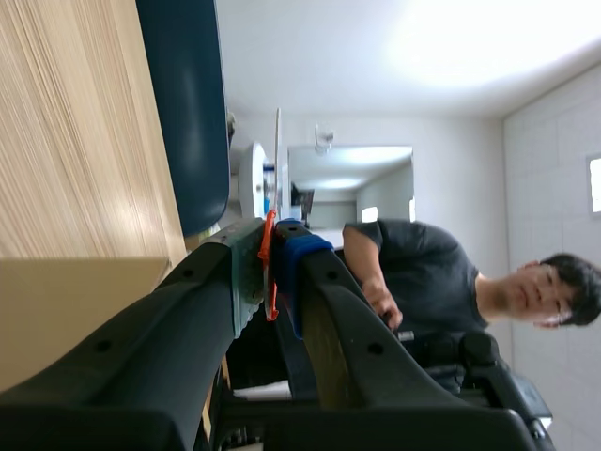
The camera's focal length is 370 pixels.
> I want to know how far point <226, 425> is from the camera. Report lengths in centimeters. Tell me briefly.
From the viewpoint of this photo, point <226, 425> is 78.3 cm away.
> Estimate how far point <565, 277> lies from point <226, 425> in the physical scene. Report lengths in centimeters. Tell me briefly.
Between point <226, 425> and point <565, 277>, the distance is 88.3 cm.
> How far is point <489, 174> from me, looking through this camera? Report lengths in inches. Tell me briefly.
The camera is separated from point <489, 174> by 108.0 in.
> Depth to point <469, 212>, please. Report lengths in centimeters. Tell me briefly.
The range from the camera to point <469, 212> is 274.5 cm.
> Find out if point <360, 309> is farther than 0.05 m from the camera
Yes
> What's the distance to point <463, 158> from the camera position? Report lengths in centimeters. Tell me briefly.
The estimated depth of point <463, 158> from the camera is 275.3 cm.
